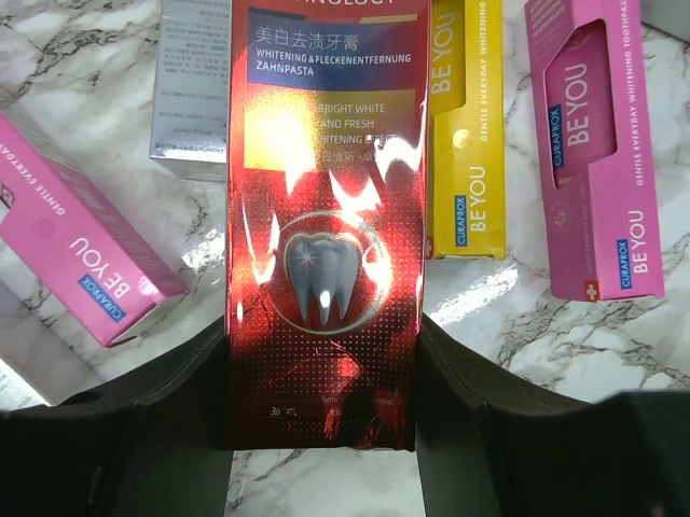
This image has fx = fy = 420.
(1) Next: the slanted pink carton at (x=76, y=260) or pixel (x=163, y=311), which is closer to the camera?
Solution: the slanted pink carton at (x=76, y=260)
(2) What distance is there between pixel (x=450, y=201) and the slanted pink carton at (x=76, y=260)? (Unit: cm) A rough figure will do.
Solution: 15 cm
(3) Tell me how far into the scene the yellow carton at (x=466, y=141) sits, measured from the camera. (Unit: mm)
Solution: 181 mm
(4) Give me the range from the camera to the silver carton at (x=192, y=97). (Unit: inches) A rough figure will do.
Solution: 7 in
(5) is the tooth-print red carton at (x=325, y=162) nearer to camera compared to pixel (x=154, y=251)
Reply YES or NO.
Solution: YES
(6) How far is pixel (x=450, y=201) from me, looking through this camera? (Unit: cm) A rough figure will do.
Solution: 18 cm
